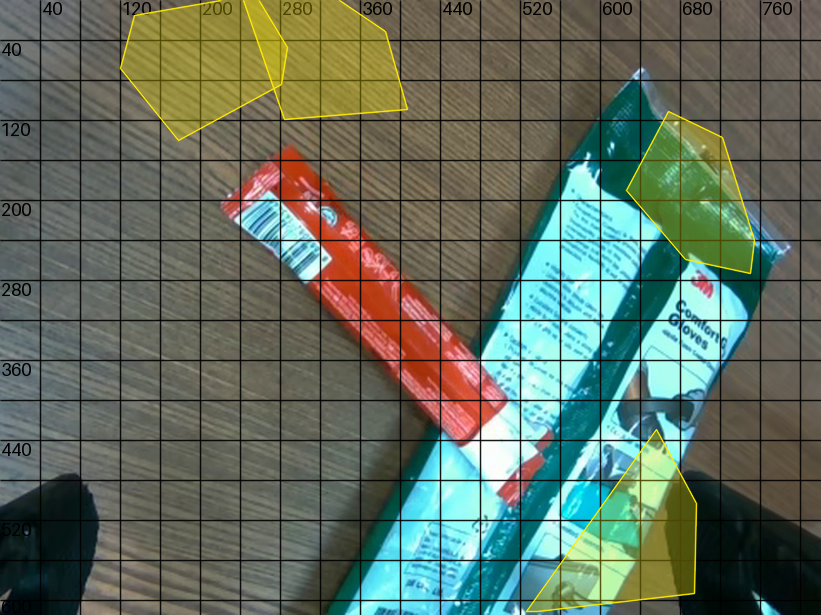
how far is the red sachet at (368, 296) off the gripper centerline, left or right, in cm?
left by 0.5 cm
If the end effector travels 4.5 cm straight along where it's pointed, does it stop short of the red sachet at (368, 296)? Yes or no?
yes
